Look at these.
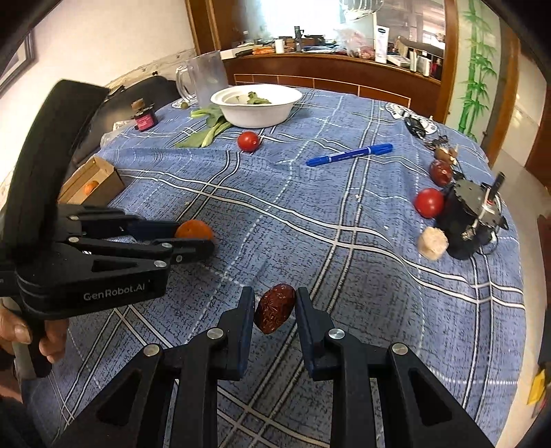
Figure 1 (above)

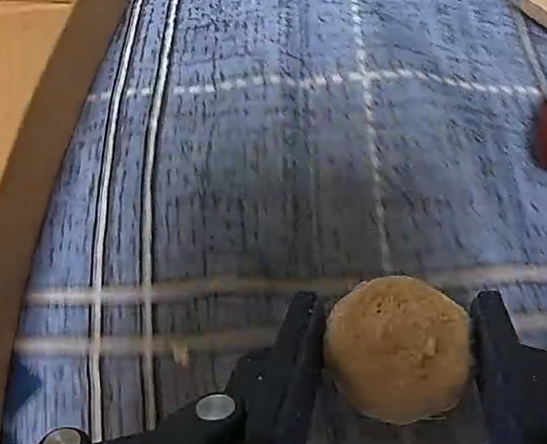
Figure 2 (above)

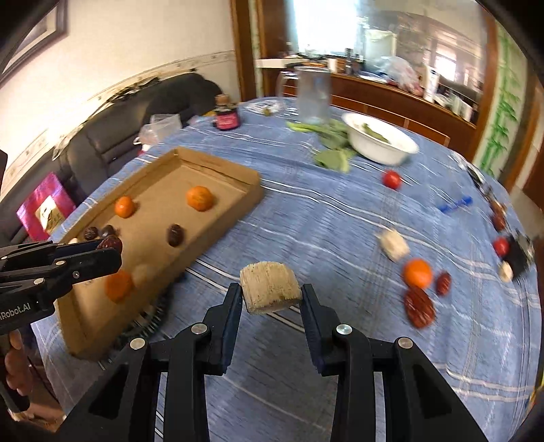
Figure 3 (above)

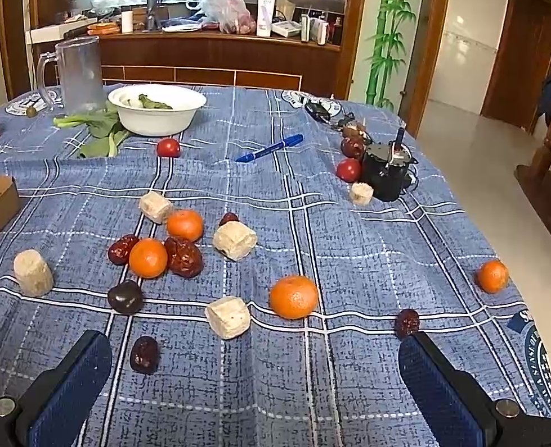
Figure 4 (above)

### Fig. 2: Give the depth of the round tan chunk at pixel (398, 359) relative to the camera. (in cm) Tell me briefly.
9.7 cm or so.

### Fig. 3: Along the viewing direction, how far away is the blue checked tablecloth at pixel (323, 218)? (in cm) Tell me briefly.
About 24.5 cm from the camera.

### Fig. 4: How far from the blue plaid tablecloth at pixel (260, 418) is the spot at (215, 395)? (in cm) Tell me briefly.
About 3.4 cm apart.

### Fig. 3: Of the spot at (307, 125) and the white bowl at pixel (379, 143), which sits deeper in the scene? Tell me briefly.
The spot at (307, 125), by depth.

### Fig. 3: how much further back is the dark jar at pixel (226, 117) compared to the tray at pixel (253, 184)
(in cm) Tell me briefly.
Close to 18.4 cm.

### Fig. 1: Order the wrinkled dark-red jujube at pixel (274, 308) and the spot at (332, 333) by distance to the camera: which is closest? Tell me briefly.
the spot at (332, 333)

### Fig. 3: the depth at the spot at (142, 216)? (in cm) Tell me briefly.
Maybe 26.7 cm.

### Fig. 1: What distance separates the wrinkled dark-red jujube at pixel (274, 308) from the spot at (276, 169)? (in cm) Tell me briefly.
Best guess: 16.7 cm.

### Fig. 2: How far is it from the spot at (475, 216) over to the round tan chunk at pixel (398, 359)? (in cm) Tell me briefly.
I'd say 6.8 cm.

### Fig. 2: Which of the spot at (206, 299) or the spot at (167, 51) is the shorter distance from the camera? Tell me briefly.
The spot at (206, 299) is nearer the lens.

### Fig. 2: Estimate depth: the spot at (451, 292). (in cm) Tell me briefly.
13.9 cm, roughly.

